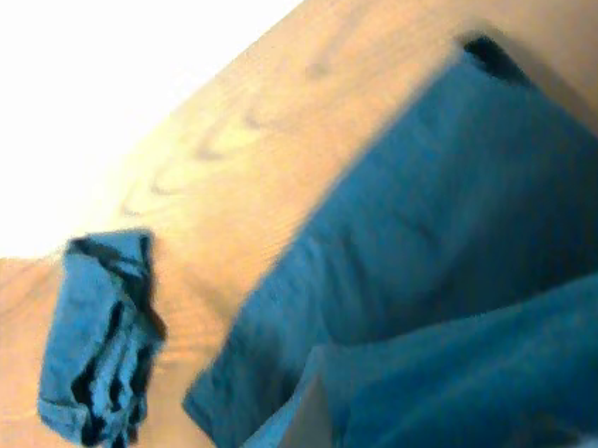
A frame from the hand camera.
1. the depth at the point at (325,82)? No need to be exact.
Roughly 47 centimetres.
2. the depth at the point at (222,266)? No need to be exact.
Roughly 54 centimetres.
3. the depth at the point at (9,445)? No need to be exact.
Roughly 90 centimetres.
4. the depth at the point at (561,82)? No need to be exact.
Roughly 31 centimetres.
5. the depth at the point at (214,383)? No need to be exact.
Roughly 51 centimetres.
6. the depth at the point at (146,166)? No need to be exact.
Roughly 69 centimetres.
